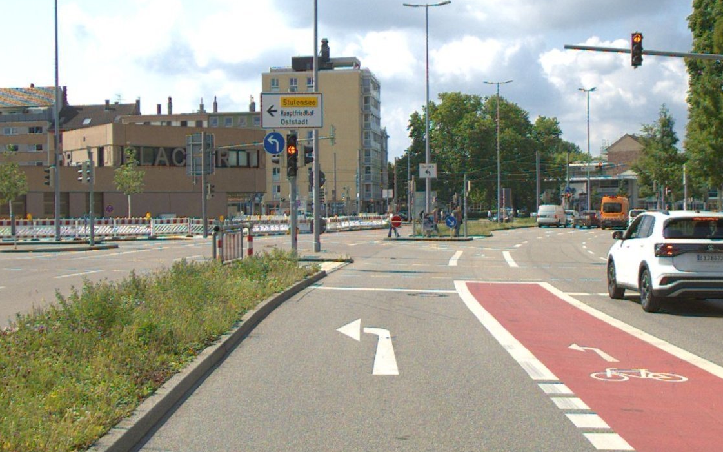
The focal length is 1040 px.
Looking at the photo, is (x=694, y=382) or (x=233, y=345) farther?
(x=233, y=345)

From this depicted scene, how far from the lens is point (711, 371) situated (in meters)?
10.2

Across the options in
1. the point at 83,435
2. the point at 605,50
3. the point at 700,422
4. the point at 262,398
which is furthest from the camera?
the point at 605,50

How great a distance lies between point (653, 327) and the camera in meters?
14.2

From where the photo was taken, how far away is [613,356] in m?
11.3

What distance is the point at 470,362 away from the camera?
10.7 meters

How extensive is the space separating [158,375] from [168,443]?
1958 millimetres

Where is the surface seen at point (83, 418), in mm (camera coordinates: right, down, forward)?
(-1673, 1105, 6270)

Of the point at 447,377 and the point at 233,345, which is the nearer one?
the point at 447,377

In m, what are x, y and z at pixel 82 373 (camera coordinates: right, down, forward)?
(-2.24, 1.13, 8.39)

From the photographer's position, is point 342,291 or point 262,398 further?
point 342,291

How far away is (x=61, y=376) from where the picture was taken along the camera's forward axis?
8179 millimetres

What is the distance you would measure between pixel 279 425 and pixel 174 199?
232 ft

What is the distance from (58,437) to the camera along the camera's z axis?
6014 millimetres

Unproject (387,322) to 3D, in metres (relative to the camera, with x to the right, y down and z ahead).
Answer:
(0.35, 1.26, 14.34)

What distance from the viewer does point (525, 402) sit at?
8.33m

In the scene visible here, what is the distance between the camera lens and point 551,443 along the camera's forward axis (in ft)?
23.0

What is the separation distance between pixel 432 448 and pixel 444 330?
265 inches

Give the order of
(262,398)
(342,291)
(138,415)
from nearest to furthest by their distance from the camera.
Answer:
(138,415) < (262,398) < (342,291)

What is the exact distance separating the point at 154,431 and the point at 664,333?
8.22 metres

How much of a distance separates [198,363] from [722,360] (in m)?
5.54

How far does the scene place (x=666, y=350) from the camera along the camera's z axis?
11.8 m

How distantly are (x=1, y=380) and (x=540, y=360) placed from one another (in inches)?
221
